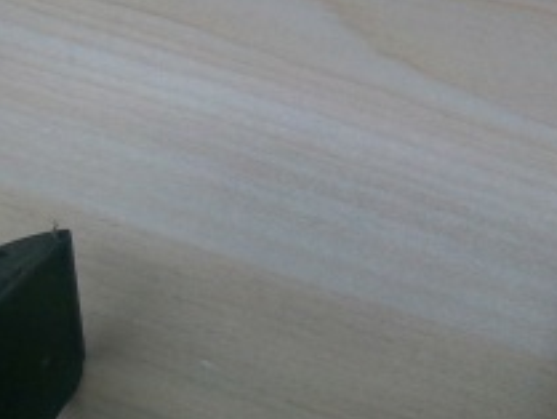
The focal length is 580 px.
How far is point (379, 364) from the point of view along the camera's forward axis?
96mm

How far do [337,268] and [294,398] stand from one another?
24mm

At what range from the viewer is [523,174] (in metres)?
0.110

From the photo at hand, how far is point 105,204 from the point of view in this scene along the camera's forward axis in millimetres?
111

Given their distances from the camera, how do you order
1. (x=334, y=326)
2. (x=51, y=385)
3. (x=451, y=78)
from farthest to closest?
(x=451, y=78)
(x=334, y=326)
(x=51, y=385)

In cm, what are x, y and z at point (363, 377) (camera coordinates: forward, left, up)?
(9.5, -1.4, -2.8)

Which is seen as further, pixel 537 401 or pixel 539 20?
pixel 539 20

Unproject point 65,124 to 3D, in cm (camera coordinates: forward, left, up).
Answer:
(12.0, 4.3, 1.7)

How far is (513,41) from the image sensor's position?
12.4cm

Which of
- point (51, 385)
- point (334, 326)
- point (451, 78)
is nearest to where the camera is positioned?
point (51, 385)

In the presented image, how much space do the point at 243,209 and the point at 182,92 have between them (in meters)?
0.031

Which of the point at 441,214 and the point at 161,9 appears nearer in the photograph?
the point at 441,214

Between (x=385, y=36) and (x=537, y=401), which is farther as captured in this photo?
(x=385, y=36)

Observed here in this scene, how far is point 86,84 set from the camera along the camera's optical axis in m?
0.124

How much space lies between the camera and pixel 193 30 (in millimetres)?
129

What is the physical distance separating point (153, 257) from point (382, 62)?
6.2cm

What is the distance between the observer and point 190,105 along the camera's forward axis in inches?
4.73

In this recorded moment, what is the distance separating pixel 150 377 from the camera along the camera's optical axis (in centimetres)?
9.7

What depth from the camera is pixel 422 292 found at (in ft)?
0.332

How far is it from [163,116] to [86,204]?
0.024 m

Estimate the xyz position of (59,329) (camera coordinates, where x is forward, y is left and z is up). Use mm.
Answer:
(78, 29, -16)

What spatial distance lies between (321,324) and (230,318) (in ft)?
0.052
